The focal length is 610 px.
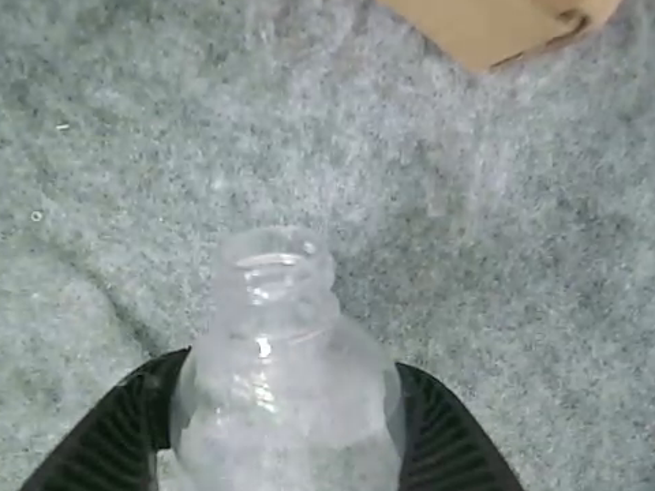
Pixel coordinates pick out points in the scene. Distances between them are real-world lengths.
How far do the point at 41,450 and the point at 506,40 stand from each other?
0.157 m

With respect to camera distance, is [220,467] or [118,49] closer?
[220,467]

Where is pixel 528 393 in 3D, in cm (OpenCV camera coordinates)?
(5.8, 4.3, 17.8)

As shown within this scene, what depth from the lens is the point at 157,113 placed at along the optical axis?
157mm

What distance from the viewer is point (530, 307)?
0.174 m

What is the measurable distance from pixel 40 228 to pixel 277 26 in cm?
8.0

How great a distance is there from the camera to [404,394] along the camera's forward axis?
11.9cm

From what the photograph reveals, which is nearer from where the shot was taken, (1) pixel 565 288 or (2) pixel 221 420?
(2) pixel 221 420

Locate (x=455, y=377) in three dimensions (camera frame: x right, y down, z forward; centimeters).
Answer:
(3.6, 3.8, 17.6)

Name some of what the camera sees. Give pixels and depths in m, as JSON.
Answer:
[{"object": "uncapped bottle", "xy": [272, 319], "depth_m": 0.117}]

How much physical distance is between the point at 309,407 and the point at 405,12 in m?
0.096

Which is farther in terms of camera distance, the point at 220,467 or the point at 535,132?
the point at 535,132

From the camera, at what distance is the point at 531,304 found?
0.572ft

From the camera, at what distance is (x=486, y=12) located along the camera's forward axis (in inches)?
4.91

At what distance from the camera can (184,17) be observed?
155 mm

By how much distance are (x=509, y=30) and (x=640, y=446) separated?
0.424 ft

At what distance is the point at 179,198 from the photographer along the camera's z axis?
0.528 feet

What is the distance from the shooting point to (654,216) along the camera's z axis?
17.3 cm
